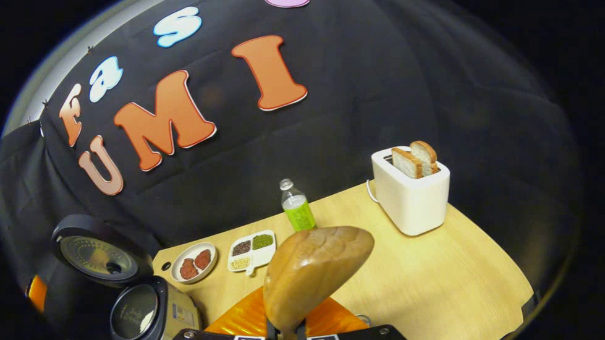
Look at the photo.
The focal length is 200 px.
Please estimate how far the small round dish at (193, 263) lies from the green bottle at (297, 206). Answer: ~17.1 inches
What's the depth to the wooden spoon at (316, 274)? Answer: It's about 2.4 inches away.
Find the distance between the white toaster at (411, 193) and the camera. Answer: The depth is 13.4 inches.
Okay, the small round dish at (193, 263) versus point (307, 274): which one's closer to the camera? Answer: That would be point (307, 274).
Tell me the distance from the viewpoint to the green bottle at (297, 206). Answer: 17.1 inches from the camera.
